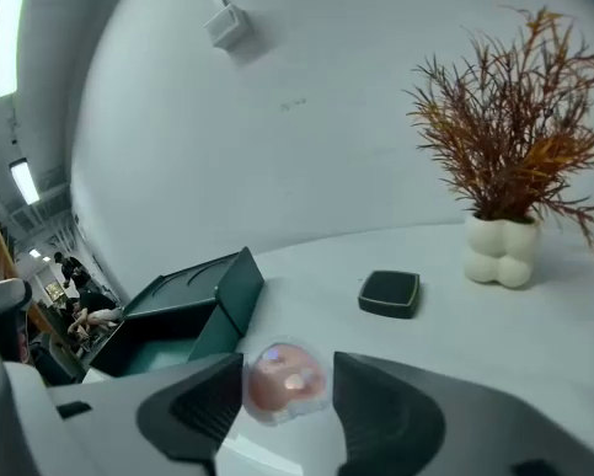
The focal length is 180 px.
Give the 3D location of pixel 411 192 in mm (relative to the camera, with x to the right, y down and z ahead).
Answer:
(235, -98, 355)

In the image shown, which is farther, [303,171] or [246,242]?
[246,242]

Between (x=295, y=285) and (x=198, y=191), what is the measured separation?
0.496 metres

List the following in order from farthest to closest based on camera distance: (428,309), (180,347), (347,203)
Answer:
(347,203) > (180,347) > (428,309)

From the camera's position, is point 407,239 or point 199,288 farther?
point 407,239

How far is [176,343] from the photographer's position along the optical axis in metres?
0.236

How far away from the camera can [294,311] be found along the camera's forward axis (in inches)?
9.86

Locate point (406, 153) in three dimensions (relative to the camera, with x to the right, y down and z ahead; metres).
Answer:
(0.214, -0.170, 0.330)

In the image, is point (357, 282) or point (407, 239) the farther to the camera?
point (407, 239)

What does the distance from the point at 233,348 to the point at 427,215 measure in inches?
17.15

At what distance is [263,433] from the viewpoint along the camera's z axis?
0.107 m

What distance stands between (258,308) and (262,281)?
0.072 metres

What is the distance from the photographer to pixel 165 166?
60.0cm

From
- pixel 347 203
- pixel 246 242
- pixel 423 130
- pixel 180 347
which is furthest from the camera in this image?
pixel 246 242

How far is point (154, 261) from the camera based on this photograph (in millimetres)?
995

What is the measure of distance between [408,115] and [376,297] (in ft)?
1.113

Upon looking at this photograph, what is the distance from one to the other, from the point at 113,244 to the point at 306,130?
76.88 inches

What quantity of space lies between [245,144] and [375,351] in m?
0.506

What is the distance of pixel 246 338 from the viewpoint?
0.225m

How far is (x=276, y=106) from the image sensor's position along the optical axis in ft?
1.262

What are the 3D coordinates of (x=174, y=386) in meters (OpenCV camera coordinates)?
(-0.038, 0.046, 0.040)

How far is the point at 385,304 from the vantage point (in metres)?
0.189

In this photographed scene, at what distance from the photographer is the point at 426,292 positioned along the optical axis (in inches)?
8.04
